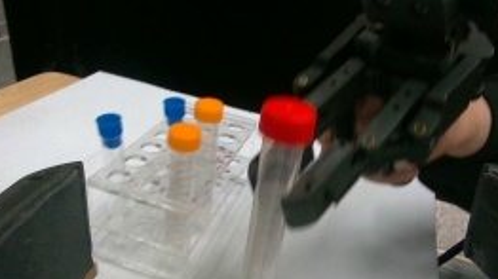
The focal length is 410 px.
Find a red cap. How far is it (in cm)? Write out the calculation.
Position in the image: (287, 122)
Edges: (261, 114), (315, 125)
Size in pixels = sqrt((315 - 261)**2 + (125 - 114)**2) = 55 px
Real size ~ 2.0 cm
Depth = focal length * real size / size in pixels = 410 * 2.0 / 55 = 14.9 cm
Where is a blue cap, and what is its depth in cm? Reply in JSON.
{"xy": [173, 103], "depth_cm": 30.4}
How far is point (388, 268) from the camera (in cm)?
35.1
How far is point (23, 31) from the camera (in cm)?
139.4
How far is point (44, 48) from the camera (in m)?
1.436
